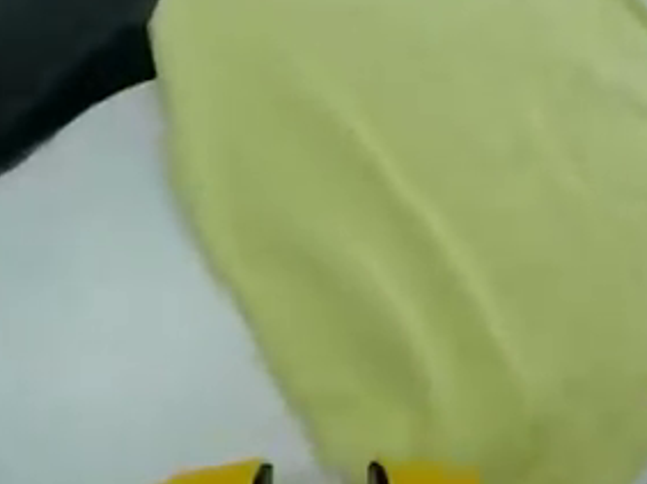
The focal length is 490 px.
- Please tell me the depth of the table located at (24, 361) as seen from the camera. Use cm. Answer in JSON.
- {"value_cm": 14.1}
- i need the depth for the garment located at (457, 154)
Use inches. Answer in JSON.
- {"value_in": 7.6}
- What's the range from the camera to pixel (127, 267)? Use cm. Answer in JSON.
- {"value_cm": 15.9}
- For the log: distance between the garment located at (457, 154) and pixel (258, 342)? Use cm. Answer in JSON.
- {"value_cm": 11.0}
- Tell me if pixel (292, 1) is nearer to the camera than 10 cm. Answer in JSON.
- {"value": false}
